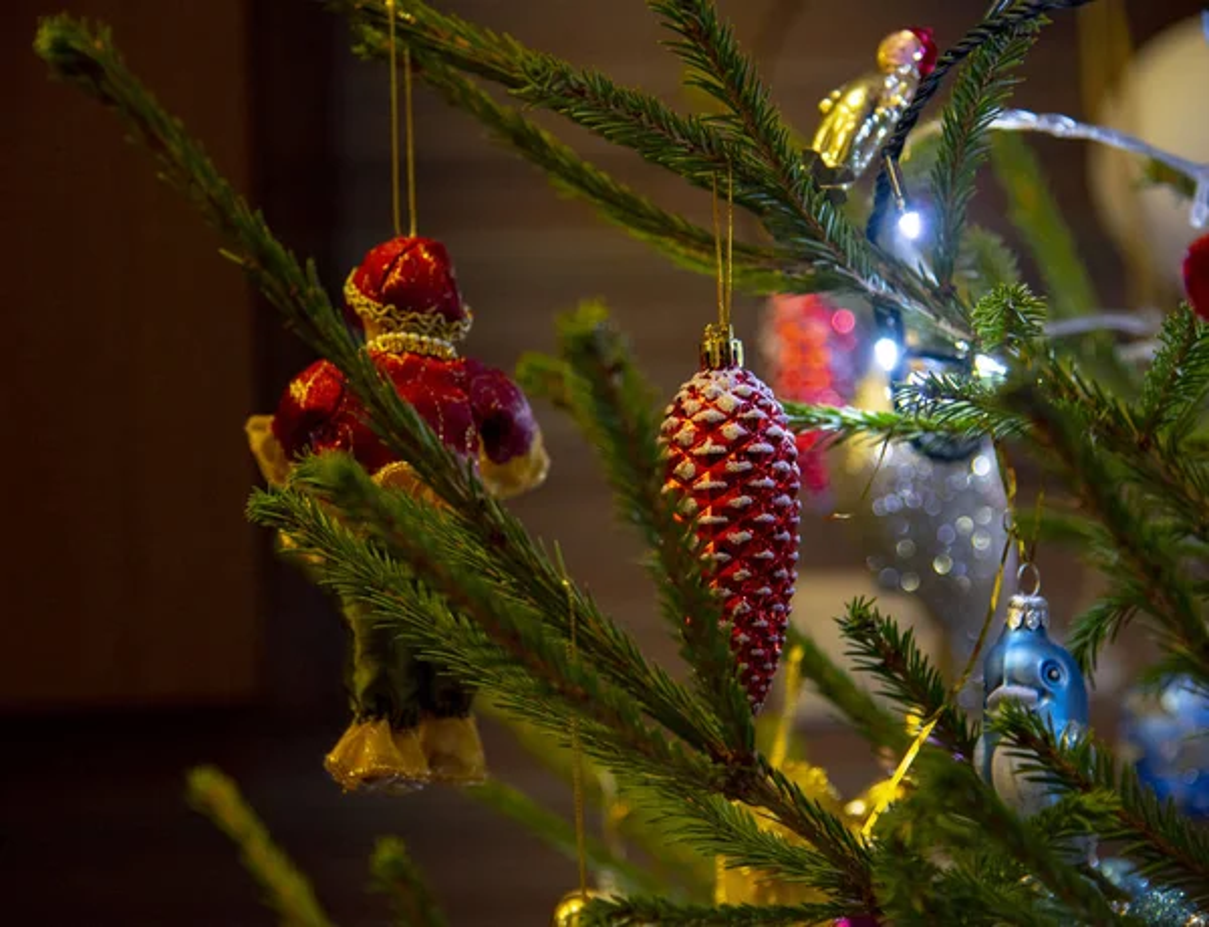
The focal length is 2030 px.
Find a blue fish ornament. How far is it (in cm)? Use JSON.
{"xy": [1032, 690], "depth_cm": 60.1}
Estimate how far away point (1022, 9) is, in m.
0.594
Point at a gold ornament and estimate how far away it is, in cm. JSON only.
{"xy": [873, 101], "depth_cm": 65.8}
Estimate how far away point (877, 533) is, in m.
0.947
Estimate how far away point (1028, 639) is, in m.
0.611
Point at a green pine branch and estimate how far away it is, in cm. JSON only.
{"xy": [534, 668], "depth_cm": 50.0}
